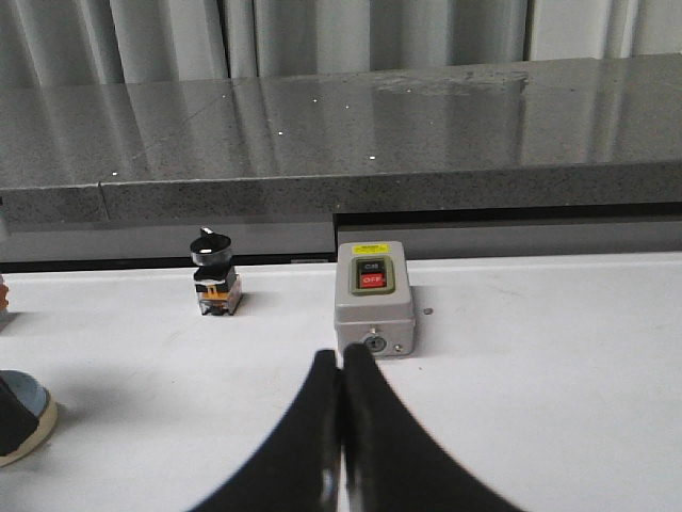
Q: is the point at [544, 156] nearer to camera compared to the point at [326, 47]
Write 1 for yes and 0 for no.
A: 1
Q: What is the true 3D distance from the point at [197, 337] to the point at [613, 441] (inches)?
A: 12.0
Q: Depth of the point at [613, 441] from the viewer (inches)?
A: 11.8
